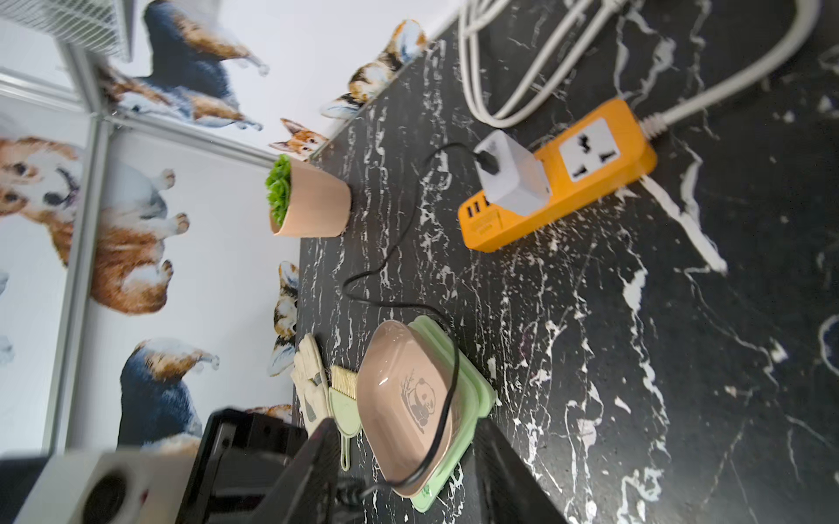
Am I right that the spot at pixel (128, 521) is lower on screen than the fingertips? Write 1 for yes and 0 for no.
1
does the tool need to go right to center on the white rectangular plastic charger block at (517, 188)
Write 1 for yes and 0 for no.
1
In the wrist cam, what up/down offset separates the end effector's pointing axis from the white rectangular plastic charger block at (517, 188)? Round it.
4 cm up
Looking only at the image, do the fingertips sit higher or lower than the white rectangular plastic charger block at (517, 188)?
lower
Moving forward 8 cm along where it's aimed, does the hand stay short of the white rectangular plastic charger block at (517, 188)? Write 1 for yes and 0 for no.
1
